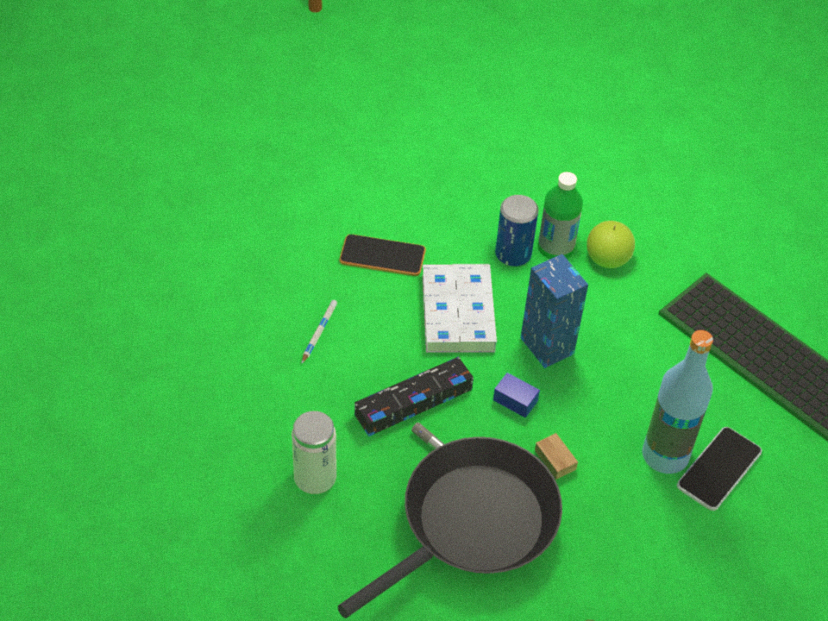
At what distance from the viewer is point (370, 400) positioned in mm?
2255

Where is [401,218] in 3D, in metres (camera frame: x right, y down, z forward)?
(-0.023, -0.167, 2.557)

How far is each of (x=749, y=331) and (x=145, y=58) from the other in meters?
1.299

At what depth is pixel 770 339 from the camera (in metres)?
2.389

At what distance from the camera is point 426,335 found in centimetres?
238.3

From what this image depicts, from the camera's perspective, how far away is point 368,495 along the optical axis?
86.11 inches

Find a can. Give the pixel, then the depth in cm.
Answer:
[516, 230], 241.7 cm

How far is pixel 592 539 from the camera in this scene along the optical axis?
7.061ft

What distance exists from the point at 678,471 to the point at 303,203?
0.841 m

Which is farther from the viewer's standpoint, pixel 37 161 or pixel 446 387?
pixel 37 161

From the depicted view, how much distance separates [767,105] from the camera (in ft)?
9.131

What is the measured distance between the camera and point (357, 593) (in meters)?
2.005

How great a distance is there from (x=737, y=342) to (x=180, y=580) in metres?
1.005

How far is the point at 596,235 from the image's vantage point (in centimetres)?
245.8

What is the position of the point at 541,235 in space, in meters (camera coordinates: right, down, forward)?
(0.225, -0.132, 2.490)

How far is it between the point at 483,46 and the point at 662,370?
0.860 meters

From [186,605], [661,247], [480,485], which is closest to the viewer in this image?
[186,605]

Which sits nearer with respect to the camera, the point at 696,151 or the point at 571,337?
the point at 571,337

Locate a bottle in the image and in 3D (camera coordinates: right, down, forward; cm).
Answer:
(680, 409), at (39.7, 14.7, 209.8)
